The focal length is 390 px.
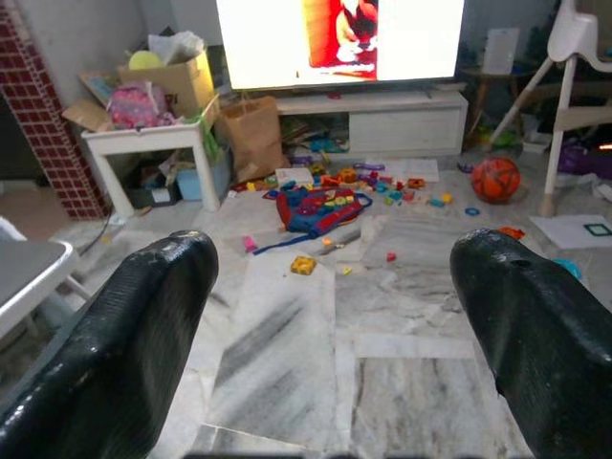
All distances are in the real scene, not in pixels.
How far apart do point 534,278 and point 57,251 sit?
1.01m

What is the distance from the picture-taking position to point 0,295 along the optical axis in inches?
30.15

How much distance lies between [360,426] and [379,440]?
0.05m

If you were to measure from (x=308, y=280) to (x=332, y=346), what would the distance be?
280mm

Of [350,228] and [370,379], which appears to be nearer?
[370,379]

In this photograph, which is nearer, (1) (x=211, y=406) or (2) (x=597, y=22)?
(1) (x=211, y=406)

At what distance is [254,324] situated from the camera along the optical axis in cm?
116.3

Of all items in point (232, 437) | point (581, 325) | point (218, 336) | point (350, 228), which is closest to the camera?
point (581, 325)

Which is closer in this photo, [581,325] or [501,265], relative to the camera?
[581,325]

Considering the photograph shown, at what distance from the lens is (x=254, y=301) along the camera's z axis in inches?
48.87

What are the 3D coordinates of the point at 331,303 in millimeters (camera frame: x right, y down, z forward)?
(72, 231, 1211)

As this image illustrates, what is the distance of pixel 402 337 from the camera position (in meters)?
1.08

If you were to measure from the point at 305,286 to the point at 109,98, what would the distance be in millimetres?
1089

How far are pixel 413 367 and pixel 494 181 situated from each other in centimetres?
87.1

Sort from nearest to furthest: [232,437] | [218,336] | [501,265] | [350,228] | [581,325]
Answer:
[581,325]
[501,265]
[232,437]
[218,336]
[350,228]

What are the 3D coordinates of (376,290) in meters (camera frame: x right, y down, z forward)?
(0.217, 0.194, 1.242)

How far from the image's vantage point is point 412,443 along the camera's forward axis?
33.66 inches

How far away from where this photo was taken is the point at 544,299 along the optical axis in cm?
6.7

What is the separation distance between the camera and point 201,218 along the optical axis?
1669 mm

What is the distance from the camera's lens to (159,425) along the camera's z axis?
0.07 m

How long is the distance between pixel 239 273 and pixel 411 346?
0.62m

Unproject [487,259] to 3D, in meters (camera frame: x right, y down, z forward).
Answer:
(0.040, 0.007, 0.087)

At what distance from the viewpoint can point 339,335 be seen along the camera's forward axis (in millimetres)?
1107
